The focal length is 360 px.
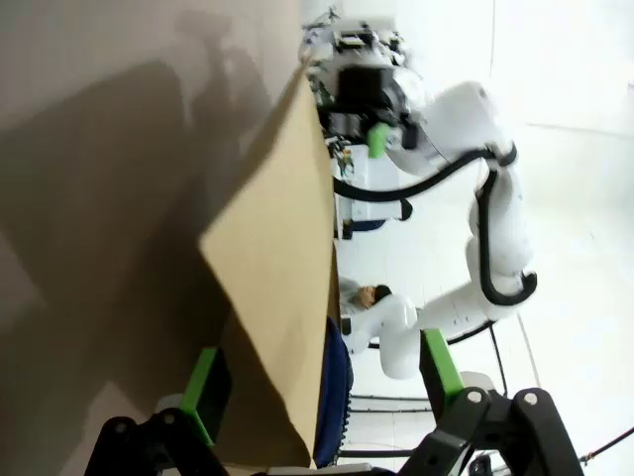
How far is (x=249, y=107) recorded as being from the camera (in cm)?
33.7

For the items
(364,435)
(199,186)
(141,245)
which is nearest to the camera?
(141,245)

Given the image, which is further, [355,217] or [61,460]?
[355,217]

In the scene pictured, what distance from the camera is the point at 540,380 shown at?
238.1cm

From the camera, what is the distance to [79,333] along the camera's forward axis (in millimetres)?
118

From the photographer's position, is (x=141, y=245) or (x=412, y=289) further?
(x=412, y=289)

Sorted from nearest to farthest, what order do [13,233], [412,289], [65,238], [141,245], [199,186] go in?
[13,233] < [65,238] < [141,245] < [199,186] < [412,289]

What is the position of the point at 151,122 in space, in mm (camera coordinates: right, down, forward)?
(-89, -64, 170)

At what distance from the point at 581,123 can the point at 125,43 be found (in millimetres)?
4968

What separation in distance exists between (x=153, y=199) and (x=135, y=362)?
8.5cm

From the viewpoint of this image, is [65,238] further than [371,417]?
No

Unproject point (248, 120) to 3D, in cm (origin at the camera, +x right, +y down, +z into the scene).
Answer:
(-6.8, -12.1, 33.7)

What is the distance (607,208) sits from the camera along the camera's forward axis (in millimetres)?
3867

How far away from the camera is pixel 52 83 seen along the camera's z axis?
0.319 ft

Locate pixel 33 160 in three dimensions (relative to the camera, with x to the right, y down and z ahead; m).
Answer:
(-0.098, -0.029, 0.094)

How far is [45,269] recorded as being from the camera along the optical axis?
0.10 metres

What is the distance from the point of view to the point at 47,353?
99 mm

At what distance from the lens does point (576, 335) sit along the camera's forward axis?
261.4 cm

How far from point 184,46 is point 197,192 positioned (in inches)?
3.92

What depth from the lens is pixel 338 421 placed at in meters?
0.30

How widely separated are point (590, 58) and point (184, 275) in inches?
187.29

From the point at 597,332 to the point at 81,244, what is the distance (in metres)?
3.79

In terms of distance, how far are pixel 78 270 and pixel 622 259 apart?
4846mm
